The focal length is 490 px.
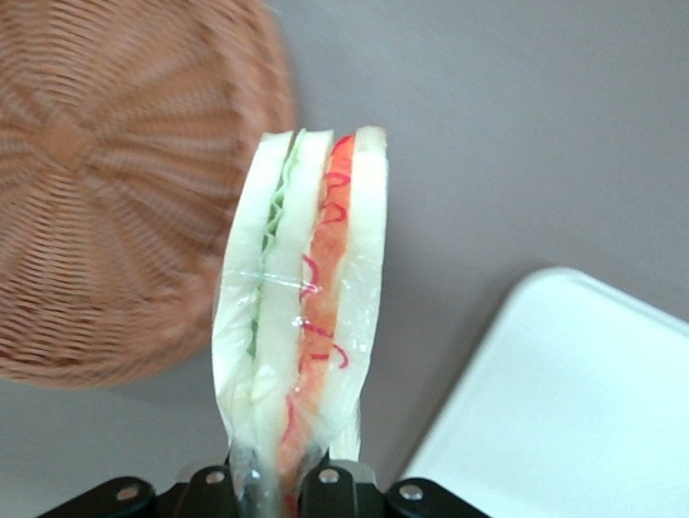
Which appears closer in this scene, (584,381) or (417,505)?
(417,505)

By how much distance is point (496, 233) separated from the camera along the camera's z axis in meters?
0.323

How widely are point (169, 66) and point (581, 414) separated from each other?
0.354 metres

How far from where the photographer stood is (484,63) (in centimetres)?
30.2

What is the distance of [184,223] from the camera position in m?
0.310

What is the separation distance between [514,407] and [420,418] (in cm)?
6.6

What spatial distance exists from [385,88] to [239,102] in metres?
0.089

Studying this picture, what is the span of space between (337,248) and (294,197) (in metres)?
0.023

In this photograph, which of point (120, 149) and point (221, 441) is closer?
point (120, 149)

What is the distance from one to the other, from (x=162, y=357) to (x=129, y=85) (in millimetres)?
164

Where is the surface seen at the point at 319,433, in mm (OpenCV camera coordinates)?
(-7, 46, 128)

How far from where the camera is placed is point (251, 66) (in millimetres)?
257

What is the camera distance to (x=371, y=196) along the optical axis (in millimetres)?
154

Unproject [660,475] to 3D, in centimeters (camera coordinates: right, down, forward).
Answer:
(22.6, 15.5, 35.5)

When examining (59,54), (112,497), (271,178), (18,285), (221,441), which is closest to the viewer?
(112,497)

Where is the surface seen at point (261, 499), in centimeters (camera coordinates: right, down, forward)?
(-2.1, 6.1, 12.2)

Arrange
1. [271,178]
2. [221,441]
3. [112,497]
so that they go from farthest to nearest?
[221,441]
[271,178]
[112,497]

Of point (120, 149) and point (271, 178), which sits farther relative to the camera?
point (120, 149)

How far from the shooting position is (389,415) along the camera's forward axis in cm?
35.1

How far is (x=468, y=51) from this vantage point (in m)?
0.301

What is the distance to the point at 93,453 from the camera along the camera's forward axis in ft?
1.192

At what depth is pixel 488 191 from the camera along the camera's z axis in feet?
1.042

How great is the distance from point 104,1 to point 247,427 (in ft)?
0.905
